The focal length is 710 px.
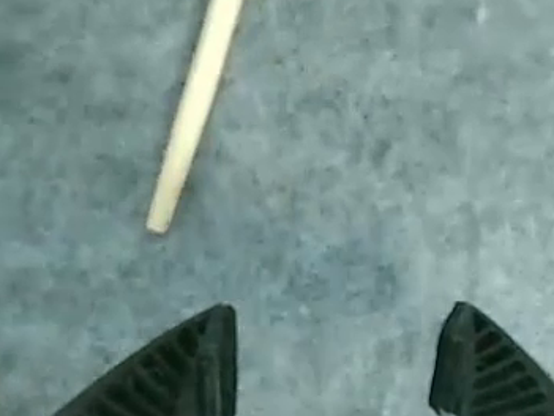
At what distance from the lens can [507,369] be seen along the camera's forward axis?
10.8cm

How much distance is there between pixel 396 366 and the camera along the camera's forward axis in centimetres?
13.6

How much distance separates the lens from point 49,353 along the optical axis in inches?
5.67

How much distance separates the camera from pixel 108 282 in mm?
143

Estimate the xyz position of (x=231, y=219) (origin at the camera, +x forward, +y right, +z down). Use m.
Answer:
(0.140, -0.009, 0.002)

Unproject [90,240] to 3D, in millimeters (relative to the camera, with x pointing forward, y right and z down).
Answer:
(143, -37, 6)

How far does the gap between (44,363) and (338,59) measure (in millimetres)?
84

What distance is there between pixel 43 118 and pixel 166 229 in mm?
33

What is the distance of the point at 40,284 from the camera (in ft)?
0.47

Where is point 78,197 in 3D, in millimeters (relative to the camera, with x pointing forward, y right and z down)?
(143, -40, -2)

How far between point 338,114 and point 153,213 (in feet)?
0.13

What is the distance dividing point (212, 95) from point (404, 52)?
0.125 ft

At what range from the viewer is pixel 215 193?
0.14 m

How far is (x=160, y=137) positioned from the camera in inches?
5.55

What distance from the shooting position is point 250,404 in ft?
0.46

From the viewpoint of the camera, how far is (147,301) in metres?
0.14

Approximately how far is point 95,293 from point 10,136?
36 mm

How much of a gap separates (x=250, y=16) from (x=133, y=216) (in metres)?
0.05
